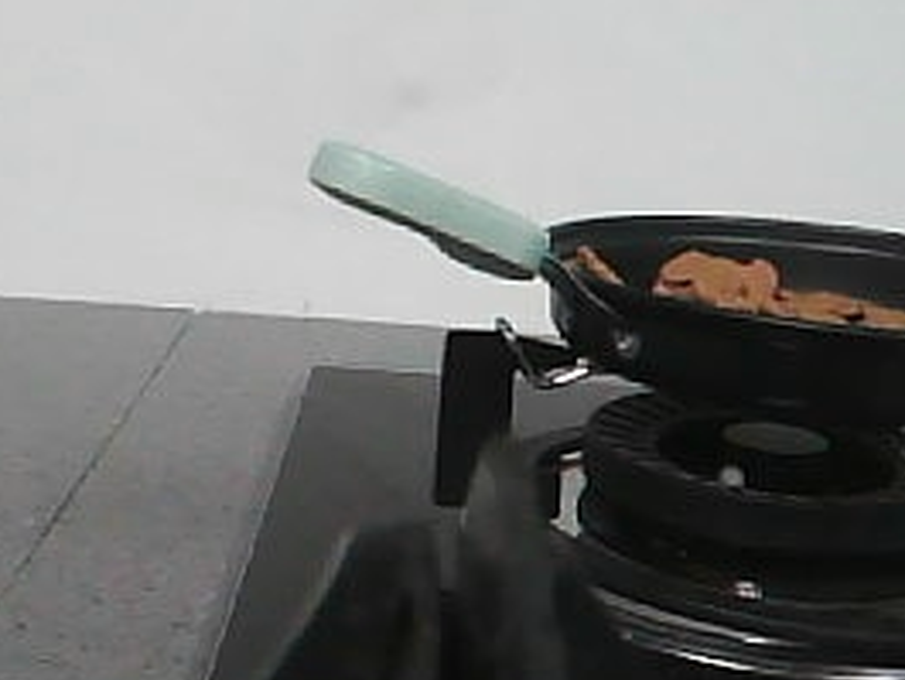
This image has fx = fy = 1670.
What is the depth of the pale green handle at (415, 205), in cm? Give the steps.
Physical span ≈ 6.5 cm
Endpoints: (312, 158), (546, 264)
Span in the image = √((546 − 312)² + (264 − 158)²) = 257 px
Depth = focal length × physical span / span in the image = 1670 × 6.5 / 257 = 42.2 cm
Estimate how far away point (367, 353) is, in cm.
70.0
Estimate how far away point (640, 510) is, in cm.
45.1
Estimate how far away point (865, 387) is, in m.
0.398
